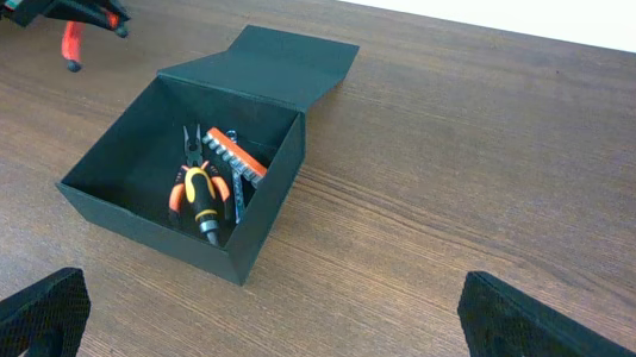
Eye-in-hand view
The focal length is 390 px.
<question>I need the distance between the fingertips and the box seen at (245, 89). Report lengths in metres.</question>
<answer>About 0.382 m.</answer>
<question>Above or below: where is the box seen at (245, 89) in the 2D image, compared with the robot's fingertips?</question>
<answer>Above.</answer>
